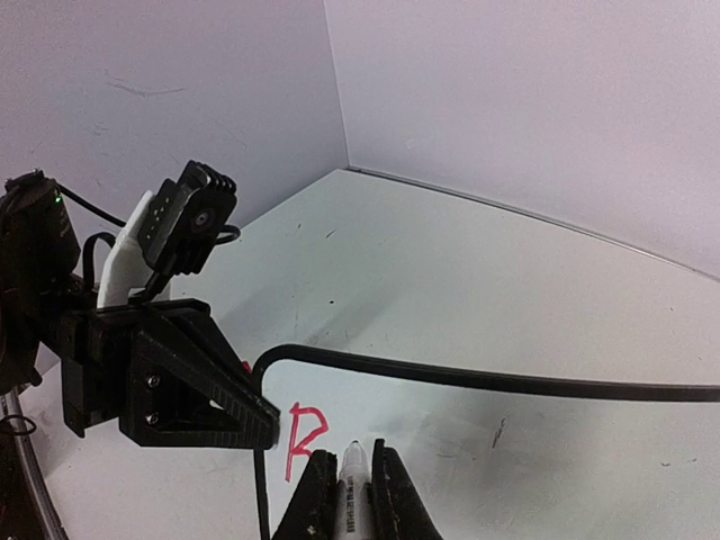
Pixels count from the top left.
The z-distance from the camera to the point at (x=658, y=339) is 33.6 centimetres.
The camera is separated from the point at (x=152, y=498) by 28.3 centimetres.
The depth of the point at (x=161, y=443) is 16.5 centimetres.
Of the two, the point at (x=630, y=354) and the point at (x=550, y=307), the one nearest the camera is the point at (x=630, y=354).
